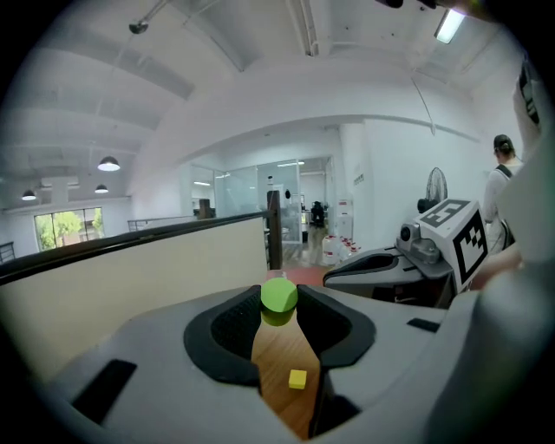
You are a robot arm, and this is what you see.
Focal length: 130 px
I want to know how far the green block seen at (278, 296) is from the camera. 0.104 meters
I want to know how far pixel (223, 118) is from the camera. 1.719 meters
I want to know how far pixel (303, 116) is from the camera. 1.377 meters
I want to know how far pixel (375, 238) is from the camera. 1.366 meters
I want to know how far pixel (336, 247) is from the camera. 2.081 meters
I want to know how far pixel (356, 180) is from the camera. 1.973 meters
